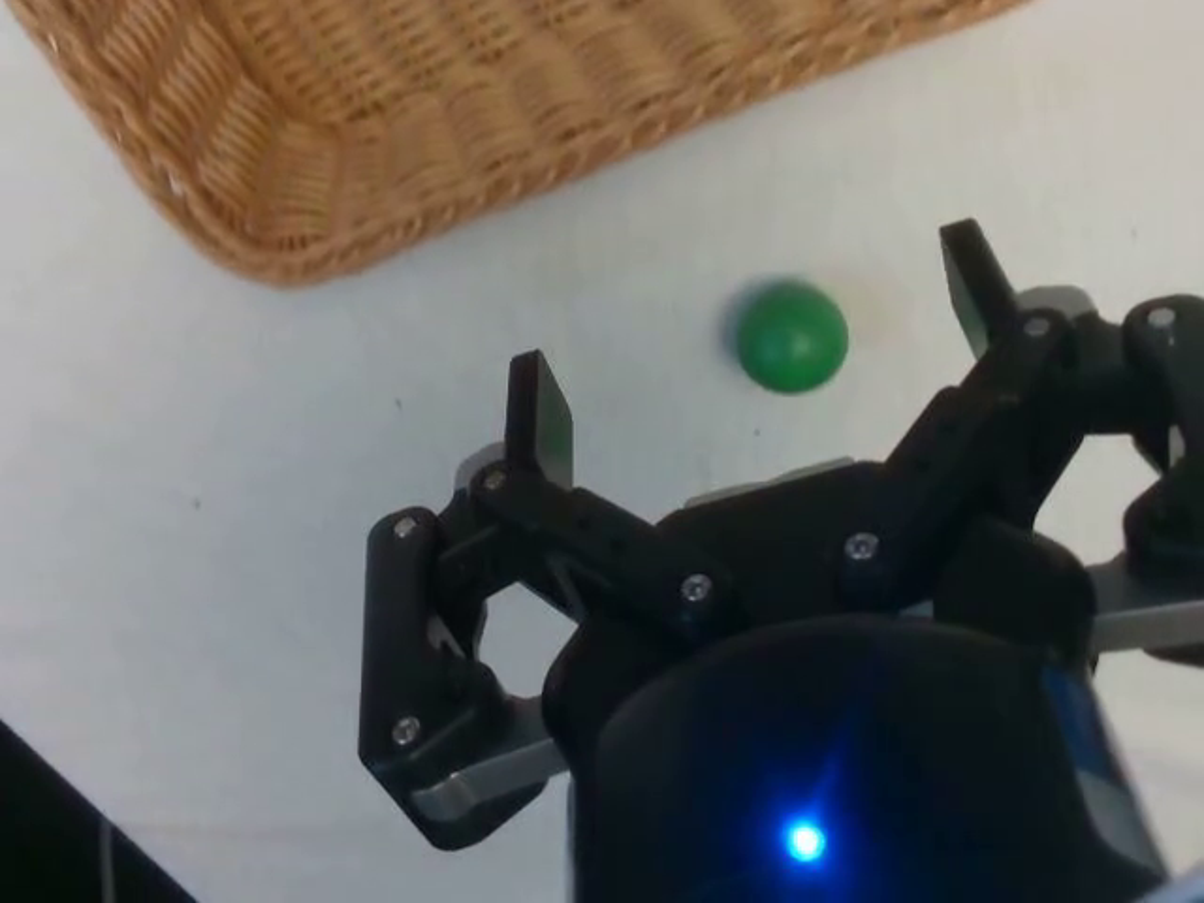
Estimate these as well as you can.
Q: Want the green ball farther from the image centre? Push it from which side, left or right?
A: left
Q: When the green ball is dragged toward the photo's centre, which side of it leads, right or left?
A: left
